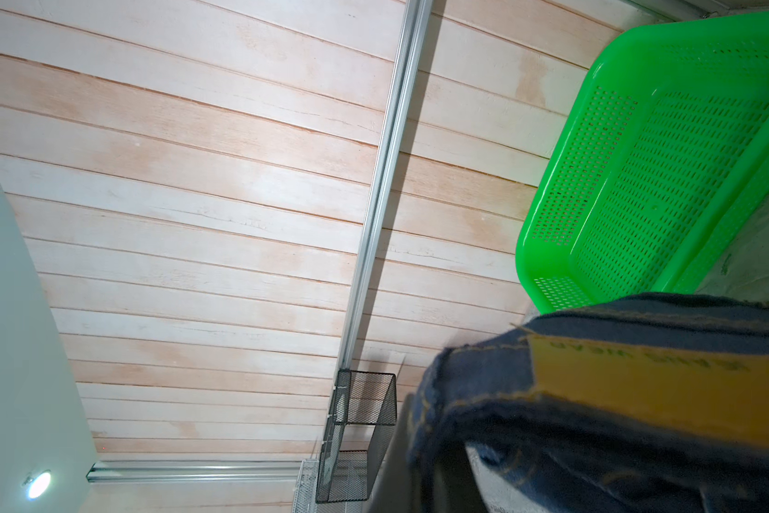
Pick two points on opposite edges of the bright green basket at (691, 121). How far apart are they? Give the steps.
Actual size ≈ 25.2 cm
Edge pixels: (578, 96), (746, 219)
Size in pixels = √((746 − 578)² + (219 − 96)²) = 208 px
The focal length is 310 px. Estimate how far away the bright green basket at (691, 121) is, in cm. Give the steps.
Distance from the camera = focal length × actual size ÷ size in pixels = 310 × 25.2 ÷ 208 = 37.6 cm
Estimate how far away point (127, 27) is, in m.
0.394
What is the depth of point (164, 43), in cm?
40.6
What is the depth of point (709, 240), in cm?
31.1
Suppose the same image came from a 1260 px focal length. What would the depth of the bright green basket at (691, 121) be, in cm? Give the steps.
Distance from the camera = focal length × actual size ÷ size in pixels = 1260 × 25.2 ÷ 208 = 152.7 cm
